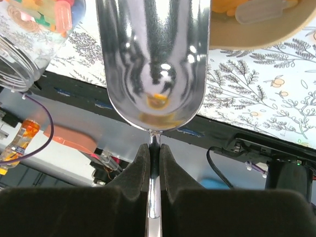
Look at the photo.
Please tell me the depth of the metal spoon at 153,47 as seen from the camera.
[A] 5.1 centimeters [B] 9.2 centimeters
B

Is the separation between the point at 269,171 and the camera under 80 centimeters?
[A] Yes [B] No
A

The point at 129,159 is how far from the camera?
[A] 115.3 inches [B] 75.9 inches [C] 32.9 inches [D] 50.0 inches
C

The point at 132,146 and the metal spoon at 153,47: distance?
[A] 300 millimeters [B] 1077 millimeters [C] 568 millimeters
C

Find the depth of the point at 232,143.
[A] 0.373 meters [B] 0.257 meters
A

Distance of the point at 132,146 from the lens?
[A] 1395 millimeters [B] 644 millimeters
B

